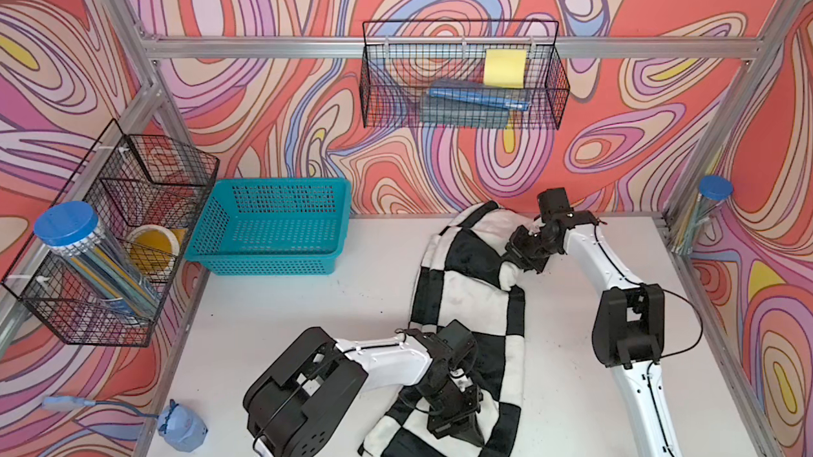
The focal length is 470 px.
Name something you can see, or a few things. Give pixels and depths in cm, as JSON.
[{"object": "clear tube of pencils", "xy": [713, 190], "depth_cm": 102.0}, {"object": "teal plastic basket", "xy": [247, 227], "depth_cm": 120.2}]
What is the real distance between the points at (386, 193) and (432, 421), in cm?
60.9
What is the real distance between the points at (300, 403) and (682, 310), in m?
0.540
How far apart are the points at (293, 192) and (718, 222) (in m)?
1.007
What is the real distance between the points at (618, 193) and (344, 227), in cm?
70.7
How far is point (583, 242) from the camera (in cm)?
83.4
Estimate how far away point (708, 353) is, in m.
0.989
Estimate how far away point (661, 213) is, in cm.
125.6
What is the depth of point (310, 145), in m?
1.107
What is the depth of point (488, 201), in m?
1.239
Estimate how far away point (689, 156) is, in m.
1.132
